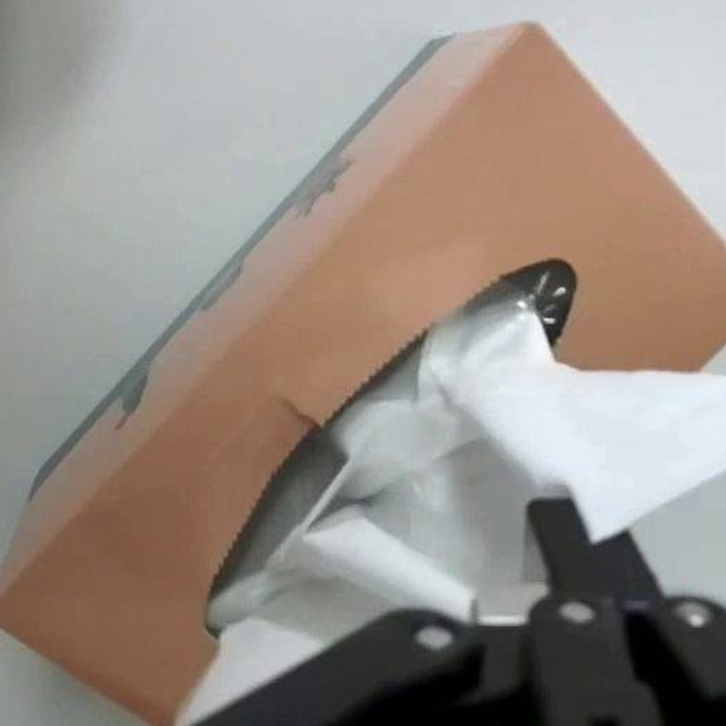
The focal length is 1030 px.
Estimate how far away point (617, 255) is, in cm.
30.4
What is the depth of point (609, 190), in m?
0.30
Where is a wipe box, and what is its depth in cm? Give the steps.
Position in the image: (490, 178)
Edge pixels: (39, 651), (637, 142)
Size in the image = √((637 − 39)² + (651 − 142)²) = 785 px
True size ≈ 23.3 cm
Distance = focal length × true size ÷ size in the image = 1030 × 23.3 ÷ 785 = 30.6 cm
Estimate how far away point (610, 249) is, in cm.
30.2
